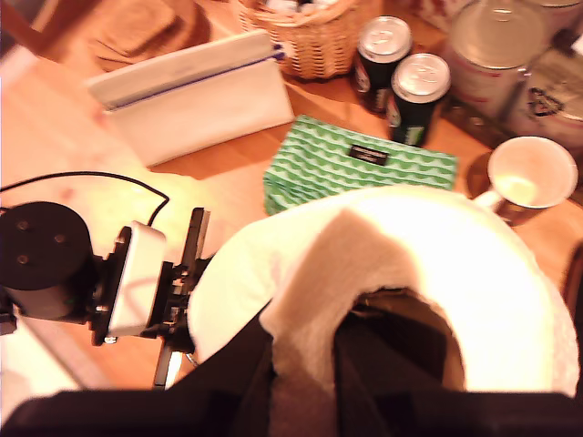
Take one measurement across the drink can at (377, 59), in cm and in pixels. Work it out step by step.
Real size ≈ 11.3 cm
Endpoints: (361, 101), (395, 17)
Apparent size = √((395 − 361)² + (101 − 17)²) = 91 px
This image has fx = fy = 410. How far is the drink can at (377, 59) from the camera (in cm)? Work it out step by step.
Distance = focal length × real size / apparent size = 410 × 11.3 / 91 = 50.9 cm
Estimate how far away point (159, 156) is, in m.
0.578
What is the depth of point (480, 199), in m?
0.442
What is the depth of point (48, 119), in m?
0.653
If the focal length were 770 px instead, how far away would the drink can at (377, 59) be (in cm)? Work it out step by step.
Distance = focal length × real size / apparent size = 770 × 11.3 / 91 = 95.6 cm
